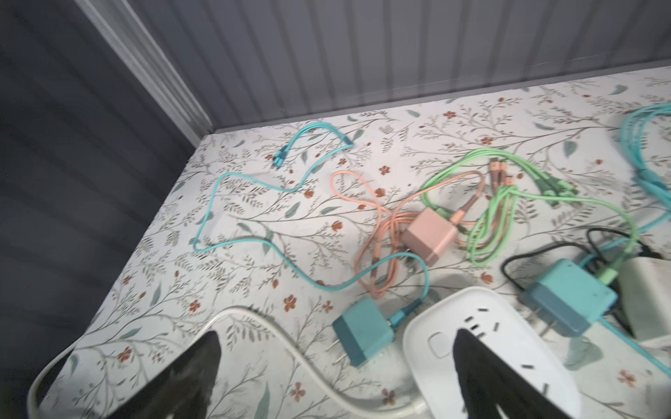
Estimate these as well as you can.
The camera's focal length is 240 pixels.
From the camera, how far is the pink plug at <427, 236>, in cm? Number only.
24.4

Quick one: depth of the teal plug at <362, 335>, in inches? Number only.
8.3

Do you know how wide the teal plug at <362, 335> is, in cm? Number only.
4.4

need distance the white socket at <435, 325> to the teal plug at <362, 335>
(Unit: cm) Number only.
6.3

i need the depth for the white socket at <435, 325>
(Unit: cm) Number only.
19.9

